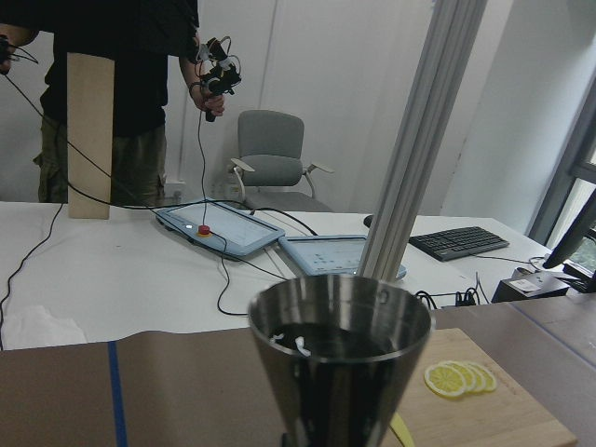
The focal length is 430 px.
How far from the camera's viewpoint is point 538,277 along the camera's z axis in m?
1.215

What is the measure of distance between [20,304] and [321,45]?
7.308 ft

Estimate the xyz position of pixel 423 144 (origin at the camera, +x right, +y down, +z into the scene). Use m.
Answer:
(0.177, -0.115, 0.614)

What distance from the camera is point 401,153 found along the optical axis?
612mm

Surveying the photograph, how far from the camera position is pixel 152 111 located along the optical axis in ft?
4.637

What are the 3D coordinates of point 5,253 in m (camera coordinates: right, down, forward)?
(-0.595, 0.057, 0.875)

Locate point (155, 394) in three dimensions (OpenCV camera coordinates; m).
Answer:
(-0.170, 0.199, 0.512)

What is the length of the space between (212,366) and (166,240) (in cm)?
56.7

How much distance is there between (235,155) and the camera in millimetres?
2592

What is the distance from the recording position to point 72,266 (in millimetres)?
886

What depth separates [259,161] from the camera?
7.941 ft

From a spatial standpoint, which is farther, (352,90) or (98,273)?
(352,90)

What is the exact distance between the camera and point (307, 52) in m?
2.509

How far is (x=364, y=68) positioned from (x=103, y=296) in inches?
91.96

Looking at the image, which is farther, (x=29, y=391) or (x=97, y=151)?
(x=97, y=151)

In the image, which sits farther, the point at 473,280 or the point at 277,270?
the point at 473,280

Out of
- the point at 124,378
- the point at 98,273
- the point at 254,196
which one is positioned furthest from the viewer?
the point at 254,196

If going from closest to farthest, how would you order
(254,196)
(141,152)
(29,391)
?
1. (29,391)
2. (141,152)
3. (254,196)

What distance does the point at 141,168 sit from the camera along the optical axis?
146.8cm

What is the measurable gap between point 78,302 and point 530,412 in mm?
760

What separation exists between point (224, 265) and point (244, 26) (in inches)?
67.65

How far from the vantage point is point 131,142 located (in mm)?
1411

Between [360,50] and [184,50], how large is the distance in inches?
73.98
